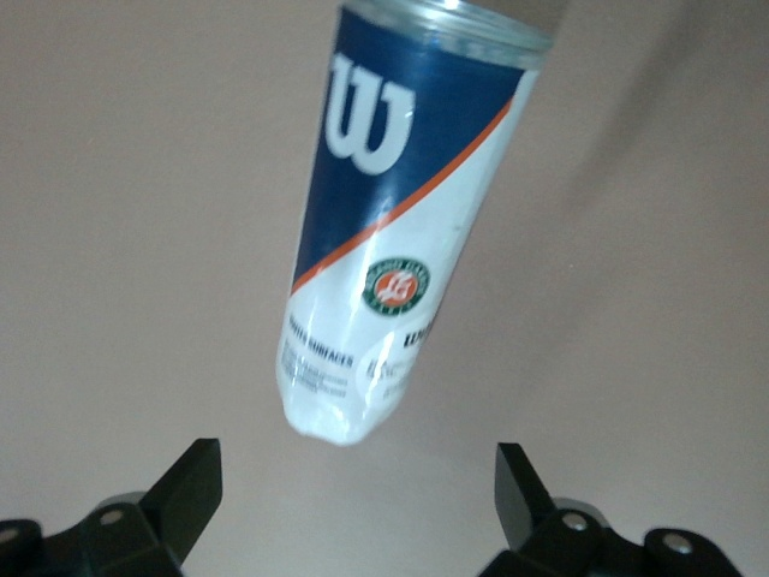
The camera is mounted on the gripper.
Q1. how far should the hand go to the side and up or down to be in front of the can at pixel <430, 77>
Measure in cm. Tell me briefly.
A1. Shift 2.3 cm right and 12.8 cm up.

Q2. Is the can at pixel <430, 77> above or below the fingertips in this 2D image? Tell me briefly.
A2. In the 2D image, the can at pixel <430, 77> is above the fingertips.

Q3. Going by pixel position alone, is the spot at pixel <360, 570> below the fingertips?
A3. Yes.

